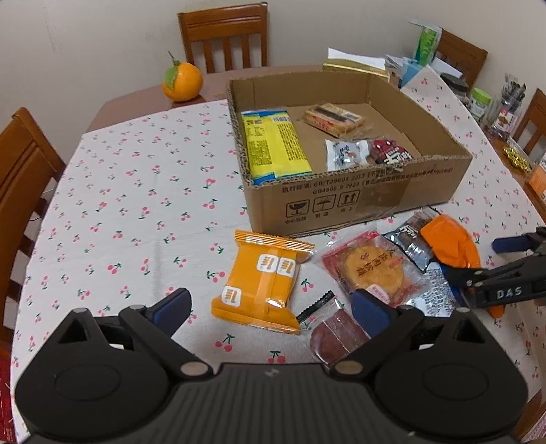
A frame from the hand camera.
Quick one: depth of the dark grey packet at x=411, y=239?
0.237 meters
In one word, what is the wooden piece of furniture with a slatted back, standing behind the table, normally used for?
Sitting
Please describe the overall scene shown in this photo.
A table covered with a white patterned cloth holds an open cardboard box and a number of colourful snack packets, some inside the box and others scattered in front of it. Black gripper parts are visible at the bottom and right edges. Wooden chairs stand around the table, and various items are gathered near its far edge.
Looking at this photo, is the cardboard box at x=345, y=203 farther from the camera than the brown biscuit pack at x=332, y=117? True or false?
false
Does the orange fruit at x=182, y=80 lie farther from the camera than the red-wrapped round cake at x=373, y=267? True or false?
true
